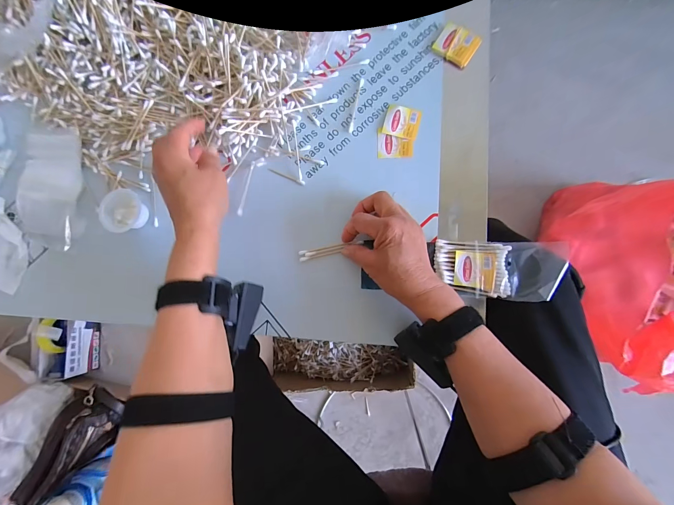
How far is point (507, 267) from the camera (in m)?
0.337
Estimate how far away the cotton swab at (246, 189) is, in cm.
39.2
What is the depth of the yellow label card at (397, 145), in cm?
38.9
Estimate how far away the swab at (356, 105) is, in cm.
40.0
